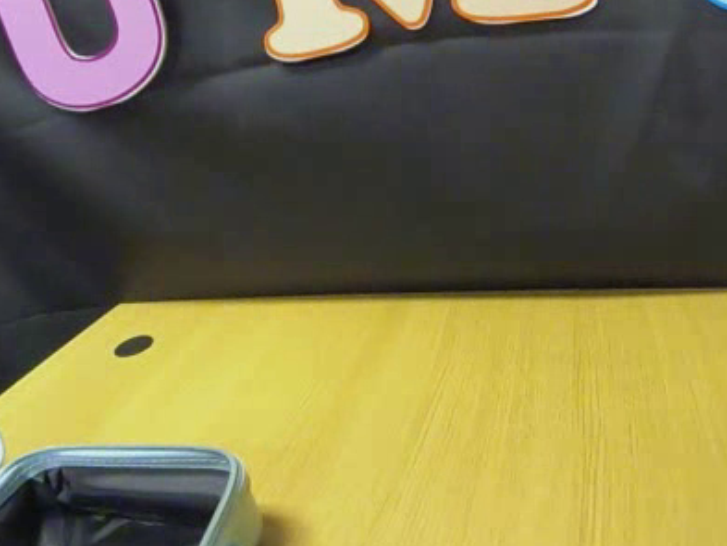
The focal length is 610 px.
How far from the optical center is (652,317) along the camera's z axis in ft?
2.04

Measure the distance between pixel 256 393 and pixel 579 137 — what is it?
0.48 meters

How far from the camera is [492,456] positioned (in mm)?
453

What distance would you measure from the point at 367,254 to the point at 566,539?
0.46 meters

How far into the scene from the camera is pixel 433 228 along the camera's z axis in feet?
2.30

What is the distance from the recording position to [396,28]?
0.61m

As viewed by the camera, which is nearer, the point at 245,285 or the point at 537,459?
the point at 537,459

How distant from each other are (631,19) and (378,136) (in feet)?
1.13

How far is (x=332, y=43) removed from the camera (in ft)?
2.06

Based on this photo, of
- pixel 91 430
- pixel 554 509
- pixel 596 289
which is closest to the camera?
pixel 554 509

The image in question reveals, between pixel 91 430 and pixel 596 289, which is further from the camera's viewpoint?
pixel 596 289

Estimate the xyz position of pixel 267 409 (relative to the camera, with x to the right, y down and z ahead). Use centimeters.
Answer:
(-9.1, 15.0, 55.3)

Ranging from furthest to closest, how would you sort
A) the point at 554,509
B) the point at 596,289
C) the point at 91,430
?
the point at 596,289 → the point at 91,430 → the point at 554,509

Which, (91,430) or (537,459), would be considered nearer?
(537,459)

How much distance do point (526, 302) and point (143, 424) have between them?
460mm

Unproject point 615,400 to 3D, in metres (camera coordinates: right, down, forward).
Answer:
(0.233, 0.121, 0.495)

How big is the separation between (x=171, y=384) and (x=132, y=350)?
12.4 cm

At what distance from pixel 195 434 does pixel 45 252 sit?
0.45m

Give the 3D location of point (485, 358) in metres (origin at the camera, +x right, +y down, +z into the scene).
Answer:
(0.126, 0.095, 0.590)

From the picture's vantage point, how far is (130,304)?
82.5cm

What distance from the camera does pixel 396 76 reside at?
63.9 centimetres

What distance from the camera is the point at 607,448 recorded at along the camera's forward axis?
439mm

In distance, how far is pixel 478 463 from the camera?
44.8 centimetres
